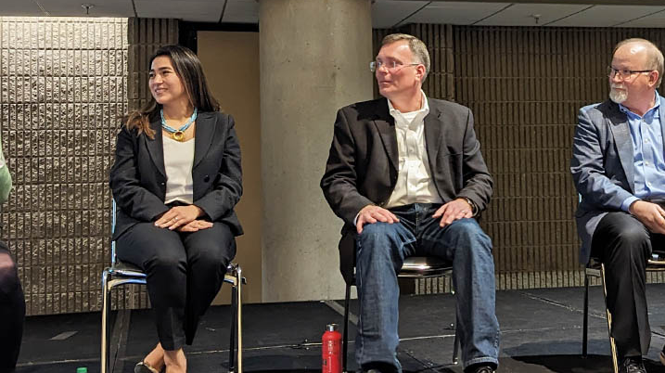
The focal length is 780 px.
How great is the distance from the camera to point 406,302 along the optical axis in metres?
4.70

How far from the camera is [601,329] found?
363cm

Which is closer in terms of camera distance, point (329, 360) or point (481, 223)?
point (329, 360)

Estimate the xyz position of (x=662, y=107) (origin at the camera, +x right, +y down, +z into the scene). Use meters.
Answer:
(1.25, -0.30, 2.90)

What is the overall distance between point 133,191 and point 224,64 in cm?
360

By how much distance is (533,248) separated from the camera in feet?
21.8

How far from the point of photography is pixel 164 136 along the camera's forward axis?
9.34ft

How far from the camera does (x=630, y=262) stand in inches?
102

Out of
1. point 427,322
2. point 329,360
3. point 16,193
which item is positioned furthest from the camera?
point 16,193

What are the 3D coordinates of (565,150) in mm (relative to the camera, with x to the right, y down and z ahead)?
(2020, -310, 6672)

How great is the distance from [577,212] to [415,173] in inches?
27.1

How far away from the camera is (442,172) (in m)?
2.79

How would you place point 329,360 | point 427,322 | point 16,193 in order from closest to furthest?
point 329,360, point 427,322, point 16,193

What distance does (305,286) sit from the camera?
5086mm

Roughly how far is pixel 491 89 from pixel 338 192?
417 cm

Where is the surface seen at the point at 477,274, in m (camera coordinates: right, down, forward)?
(0.46, 0.28, 2.45)

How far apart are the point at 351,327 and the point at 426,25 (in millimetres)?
3345

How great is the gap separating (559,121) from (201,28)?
311 centimetres

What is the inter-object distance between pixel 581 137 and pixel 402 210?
30.2 inches

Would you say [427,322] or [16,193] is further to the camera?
[16,193]

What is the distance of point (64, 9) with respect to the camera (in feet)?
18.2

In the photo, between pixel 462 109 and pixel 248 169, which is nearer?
pixel 462 109

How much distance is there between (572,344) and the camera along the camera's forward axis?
10.8 feet
